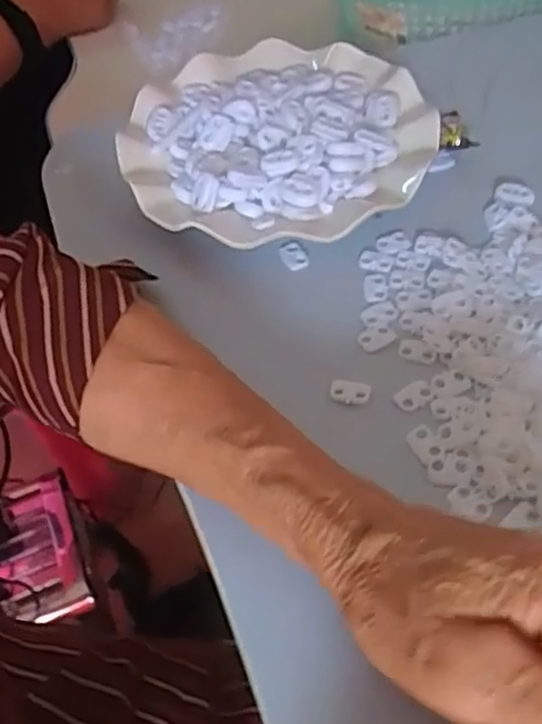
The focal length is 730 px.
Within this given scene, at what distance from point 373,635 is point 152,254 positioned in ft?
0.838

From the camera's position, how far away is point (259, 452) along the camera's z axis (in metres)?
0.264

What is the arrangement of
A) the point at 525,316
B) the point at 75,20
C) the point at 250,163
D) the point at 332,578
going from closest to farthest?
the point at 332,578 < the point at 525,316 < the point at 250,163 < the point at 75,20

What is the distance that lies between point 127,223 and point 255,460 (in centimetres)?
20.0

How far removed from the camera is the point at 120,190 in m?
0.420

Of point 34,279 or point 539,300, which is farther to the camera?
point 539,300

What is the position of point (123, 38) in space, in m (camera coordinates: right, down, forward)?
(-0.149, -0.327, 0.757)

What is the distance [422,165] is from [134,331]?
19.9cm

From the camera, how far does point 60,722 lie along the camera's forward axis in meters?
0.376

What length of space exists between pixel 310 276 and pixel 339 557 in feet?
0.630

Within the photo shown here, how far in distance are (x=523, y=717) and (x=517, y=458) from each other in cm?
13.2

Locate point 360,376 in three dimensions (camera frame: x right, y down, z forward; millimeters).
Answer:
(42, 7, 341)

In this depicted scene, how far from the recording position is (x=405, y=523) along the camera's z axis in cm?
22.5

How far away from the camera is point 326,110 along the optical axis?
0.425m

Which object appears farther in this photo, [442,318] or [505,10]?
[505,10]

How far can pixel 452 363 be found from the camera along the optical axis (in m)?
0.338

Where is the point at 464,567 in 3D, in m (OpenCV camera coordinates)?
(0.055, 0.058, 0.202)

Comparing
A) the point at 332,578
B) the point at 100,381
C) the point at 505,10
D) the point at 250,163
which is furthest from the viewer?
the point at 505,10

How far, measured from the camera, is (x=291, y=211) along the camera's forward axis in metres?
0.390

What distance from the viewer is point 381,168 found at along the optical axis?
0.415 m

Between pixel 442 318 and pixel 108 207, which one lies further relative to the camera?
pixel 108 207

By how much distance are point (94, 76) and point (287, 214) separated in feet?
1.482

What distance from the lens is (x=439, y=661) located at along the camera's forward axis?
0.191 meters
